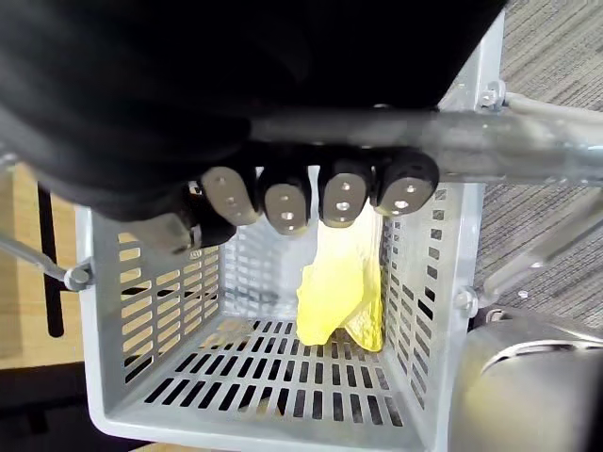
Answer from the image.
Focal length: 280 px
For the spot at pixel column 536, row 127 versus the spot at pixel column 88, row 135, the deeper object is the spot at pixel column 536, row 127.
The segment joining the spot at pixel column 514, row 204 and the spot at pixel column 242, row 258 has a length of 49.4 cm.
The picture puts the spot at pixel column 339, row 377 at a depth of 26.3 cm.
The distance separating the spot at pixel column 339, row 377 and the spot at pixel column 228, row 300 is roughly 17.9 cm.
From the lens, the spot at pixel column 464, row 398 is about 12.6 cm away.
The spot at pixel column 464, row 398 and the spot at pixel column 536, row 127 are 11.4 cm apart.
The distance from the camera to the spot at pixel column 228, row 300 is 37.9 cm.
